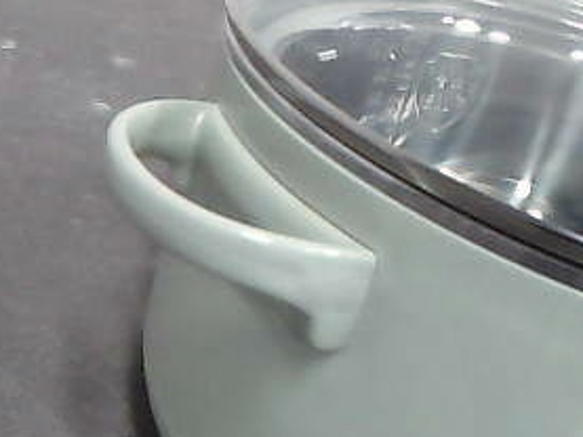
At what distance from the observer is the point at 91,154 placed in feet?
1.524

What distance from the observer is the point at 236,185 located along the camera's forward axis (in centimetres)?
21.5

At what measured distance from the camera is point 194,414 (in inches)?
9.80

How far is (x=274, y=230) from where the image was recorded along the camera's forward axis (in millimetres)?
203

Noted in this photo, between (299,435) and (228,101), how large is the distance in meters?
0.081

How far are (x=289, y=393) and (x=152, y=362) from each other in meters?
0.074

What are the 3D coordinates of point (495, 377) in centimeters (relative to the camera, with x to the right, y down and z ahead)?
(4.0, 3.1, 18.6)

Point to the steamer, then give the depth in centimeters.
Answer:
[472,402], 18.9 centimeters

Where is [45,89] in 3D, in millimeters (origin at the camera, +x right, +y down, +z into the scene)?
(-130, -68, 519)

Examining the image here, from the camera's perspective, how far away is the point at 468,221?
18.2 cm

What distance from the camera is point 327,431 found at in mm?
211

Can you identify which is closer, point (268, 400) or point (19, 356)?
point (268, 400)

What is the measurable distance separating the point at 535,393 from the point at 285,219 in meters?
0.063

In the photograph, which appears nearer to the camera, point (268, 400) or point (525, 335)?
point (525, 335)

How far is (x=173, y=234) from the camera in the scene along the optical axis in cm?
19.8

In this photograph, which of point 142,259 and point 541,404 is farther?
point 142,259

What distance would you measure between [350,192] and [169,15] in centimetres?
49.8

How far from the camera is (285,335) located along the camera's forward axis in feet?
0.702
